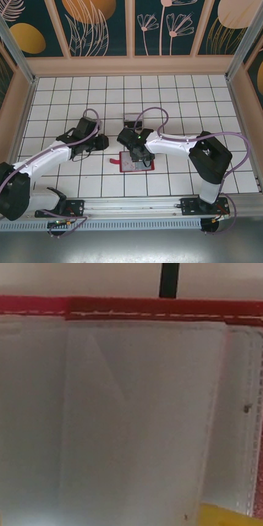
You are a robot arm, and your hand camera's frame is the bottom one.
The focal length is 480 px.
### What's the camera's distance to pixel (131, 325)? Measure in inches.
About 3.8in

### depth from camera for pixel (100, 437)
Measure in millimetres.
About 102mm

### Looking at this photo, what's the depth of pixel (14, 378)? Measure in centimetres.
About 9.9cm

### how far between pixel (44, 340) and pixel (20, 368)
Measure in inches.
About 0.3in

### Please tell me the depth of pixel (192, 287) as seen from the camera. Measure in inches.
About 4.3in

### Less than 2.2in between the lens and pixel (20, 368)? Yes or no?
No

